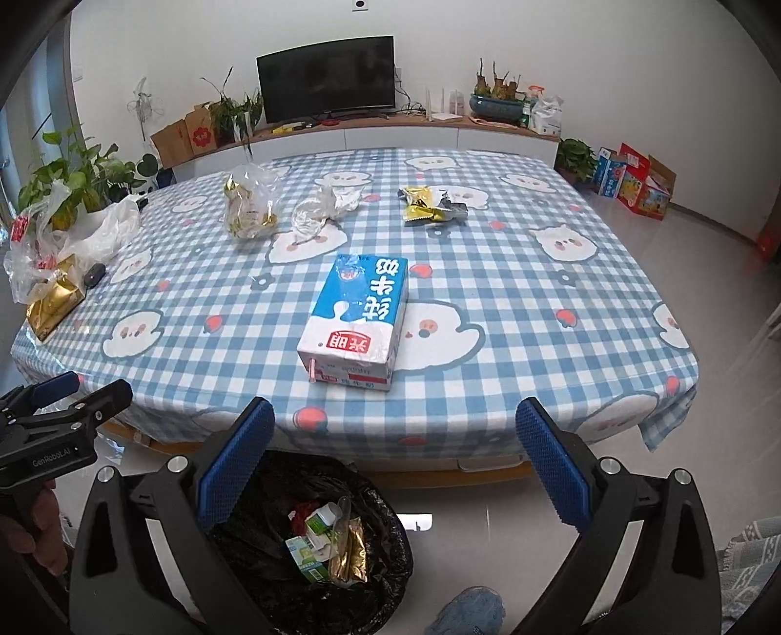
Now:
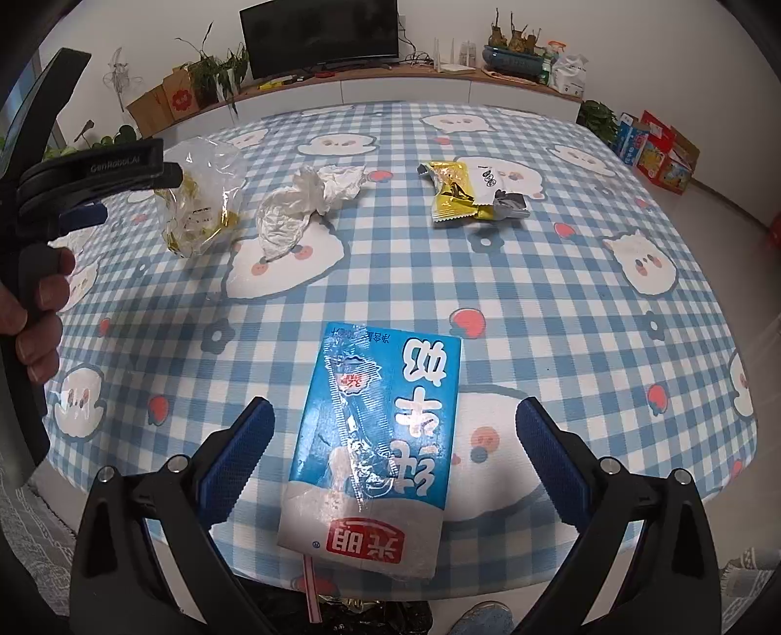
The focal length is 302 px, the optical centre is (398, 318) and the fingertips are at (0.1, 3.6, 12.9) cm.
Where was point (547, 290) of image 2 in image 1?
[477, 256]
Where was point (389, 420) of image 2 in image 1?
[366, 288]
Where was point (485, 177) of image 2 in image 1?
[442, 195]
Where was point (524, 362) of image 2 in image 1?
[456, 290]
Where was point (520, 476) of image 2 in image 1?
[452, 347]
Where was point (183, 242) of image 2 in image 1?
[243, 227]
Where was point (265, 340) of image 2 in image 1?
[296, 281]
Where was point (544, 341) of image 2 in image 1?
[471, 280]
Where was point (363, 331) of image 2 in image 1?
[356, 256]
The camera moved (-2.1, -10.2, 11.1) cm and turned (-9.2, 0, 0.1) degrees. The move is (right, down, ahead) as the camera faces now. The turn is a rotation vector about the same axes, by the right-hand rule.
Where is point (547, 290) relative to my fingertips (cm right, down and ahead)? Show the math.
Match in image 1: (477, 256)
Lens distortion: small
Without the rotation = (477, 256) rotated by (9.2, 0, -0.1) degrees = (481, 203)
Disparity in y = 203 - 290 = -87 px
Pixels from centre = 203 - 318 = -115 px
Depth = (focal length * move down - pixels from centre * move ahead) / disparity = (302 * (-10.2) - (-115) * 11.1) / (-87) = (-3080.4 - (-1276.5)) / (-87) = -1803.9 / (-87) = 20.7 cm
Right of the camera ≈ 11.2 cm
Down from the camera ≈ -2.1 cm
Offset = (right, down, depth) - fingertips = (11.2, -2.1, 20.7) - (0.1, 3.6, 12.9) = (11.1, -5.7, 7.8) cm
Between the fingers? no
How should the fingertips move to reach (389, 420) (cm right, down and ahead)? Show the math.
Match in image 1: (366, 288)
Lens distortion: small
Without the rotation = (366, 288) rotated by (9.2, 0, -0.1) degrees = (365, 238)
Disparity in y = 238 - 420 = -182 px
Pixels from centre = 238 - 318 = -80 px
Depth = (focal length * move down - pixels from centre * move ahead) / disparity = (302 * (-10.2) - (-80) * 11.1) / (-182) = (-3080.4 - (-888)) / (-182) = -2192.4 / (-182) = 12.0 cm
Right of the camera ≈ -0.4 cm
Down from the camera ≈ 4.2 cm
Offset = (right, down, depth) - fingertips = (-0.4, 4.2, 12.0) - (0.1, 3.6, 12.9) = (-0.5, 0.6, -0.9) cm
Between the fingers? yes
